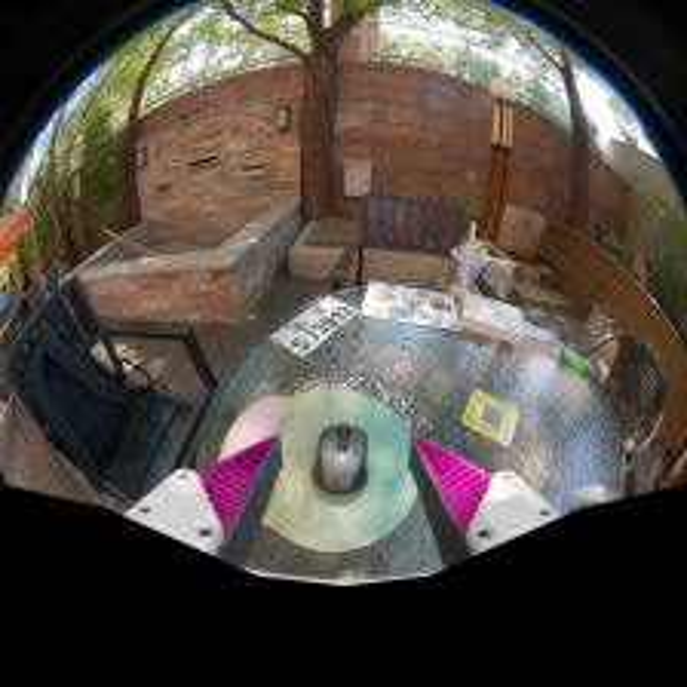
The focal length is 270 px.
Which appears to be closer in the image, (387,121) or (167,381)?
(167,381)

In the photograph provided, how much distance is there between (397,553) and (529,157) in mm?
4075

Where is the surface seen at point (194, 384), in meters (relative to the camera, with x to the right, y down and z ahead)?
(-0.812, 0.230, 1.290)

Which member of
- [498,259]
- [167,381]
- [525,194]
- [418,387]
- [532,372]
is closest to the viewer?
[418,387]

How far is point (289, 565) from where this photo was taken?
199 mm

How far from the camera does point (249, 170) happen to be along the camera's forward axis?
2551 millimetres

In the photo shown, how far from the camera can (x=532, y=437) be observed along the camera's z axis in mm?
323

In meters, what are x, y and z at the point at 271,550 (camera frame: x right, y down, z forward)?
(-0.077, 0.221, 0.211)

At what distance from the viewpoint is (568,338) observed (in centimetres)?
177.6

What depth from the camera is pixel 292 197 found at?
110.02 inches

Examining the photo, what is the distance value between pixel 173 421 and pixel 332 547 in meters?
0.652

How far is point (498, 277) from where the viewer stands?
161.2 centimetres

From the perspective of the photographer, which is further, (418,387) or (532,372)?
(532,372)

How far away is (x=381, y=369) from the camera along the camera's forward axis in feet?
1.418

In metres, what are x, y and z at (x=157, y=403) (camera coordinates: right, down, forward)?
(-0.591, 0.193, 0.685)

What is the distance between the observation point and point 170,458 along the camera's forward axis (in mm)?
545

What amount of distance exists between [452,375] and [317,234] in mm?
2269

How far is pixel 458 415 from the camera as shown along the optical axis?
1.192 ft

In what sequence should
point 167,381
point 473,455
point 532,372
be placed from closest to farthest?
point 473,455 < point 532,372 < point 167,381

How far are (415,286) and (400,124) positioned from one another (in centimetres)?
293.1

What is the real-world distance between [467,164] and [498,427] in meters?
3.428

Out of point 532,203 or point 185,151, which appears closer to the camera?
point 185,151

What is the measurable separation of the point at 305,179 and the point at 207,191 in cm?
132.0
